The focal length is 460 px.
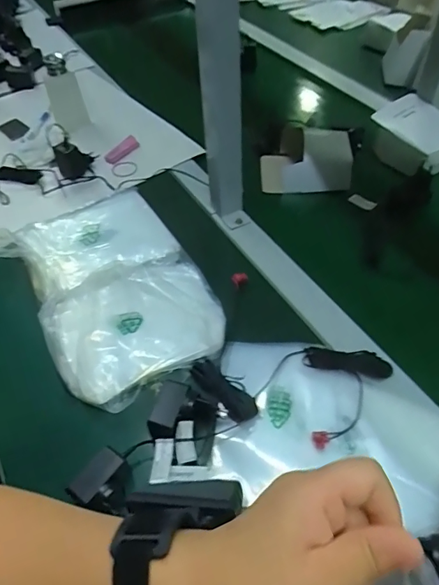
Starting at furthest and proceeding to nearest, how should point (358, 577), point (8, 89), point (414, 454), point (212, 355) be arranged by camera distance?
point (8, 89) → point (212, 355) → point (414, 454) → point (358, 577)

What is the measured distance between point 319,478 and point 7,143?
91.7 centimetres

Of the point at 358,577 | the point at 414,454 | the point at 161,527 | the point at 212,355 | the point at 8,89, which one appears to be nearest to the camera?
the point at 358,577

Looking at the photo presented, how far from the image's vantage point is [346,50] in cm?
123.8

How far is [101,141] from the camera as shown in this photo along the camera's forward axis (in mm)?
995

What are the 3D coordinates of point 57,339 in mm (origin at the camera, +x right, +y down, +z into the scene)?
(-195, 57, 556)

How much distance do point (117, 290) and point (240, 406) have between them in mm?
225

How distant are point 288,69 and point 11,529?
1157mm

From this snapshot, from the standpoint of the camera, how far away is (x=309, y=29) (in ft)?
4.129

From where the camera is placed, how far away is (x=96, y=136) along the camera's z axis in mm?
996

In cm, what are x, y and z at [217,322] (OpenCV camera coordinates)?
(-0.3, 3.8, 58.8)

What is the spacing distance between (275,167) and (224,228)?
0.171m

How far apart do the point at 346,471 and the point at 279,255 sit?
1.777ft

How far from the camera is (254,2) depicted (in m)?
1.463

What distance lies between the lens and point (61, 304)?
0.597 metres

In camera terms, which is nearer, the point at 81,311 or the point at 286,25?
the point at 81,311

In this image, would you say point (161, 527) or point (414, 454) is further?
point (414, 454)

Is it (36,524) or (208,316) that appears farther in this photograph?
(208,316)

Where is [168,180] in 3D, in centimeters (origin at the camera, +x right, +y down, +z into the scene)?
(-9.2, -20.3, 83.5)

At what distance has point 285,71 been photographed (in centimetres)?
115.6

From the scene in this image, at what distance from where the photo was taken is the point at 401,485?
1.517ft

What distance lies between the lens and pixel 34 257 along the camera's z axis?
2.112 feet

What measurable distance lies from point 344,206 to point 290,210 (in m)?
0.092
